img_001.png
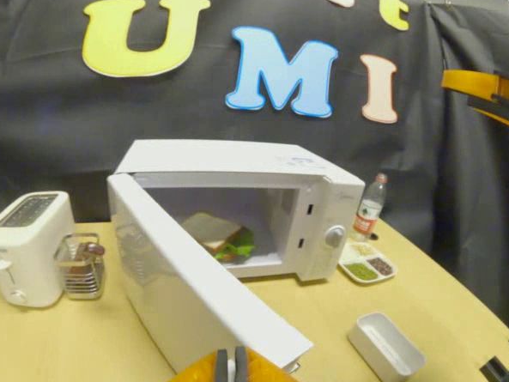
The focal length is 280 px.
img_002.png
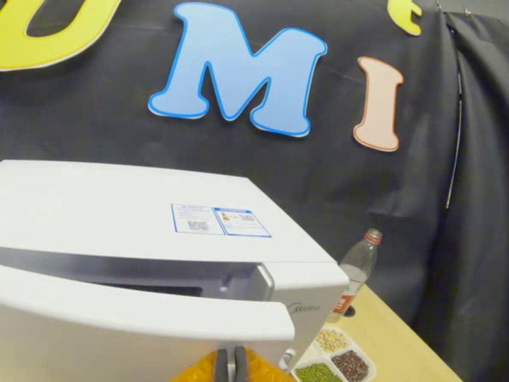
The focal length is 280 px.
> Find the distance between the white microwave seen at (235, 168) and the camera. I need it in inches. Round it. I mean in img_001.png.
18 in
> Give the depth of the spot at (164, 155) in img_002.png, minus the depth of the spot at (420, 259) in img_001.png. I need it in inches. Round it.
-8 in
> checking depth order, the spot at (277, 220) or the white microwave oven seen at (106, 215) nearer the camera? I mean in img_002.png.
the white microwave oven seen at (106, 215)
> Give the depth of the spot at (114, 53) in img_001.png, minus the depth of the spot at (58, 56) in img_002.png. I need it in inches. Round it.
9 in
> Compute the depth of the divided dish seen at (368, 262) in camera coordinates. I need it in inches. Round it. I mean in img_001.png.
26 in
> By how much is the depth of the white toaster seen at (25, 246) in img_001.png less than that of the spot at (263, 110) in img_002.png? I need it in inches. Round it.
10 in
